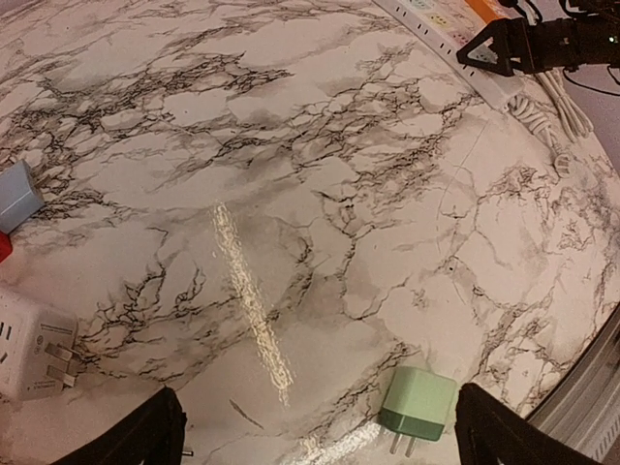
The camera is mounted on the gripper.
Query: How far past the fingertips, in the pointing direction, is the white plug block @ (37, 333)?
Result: ~3.1 centimeters.
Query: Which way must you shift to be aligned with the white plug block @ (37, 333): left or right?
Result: Left.
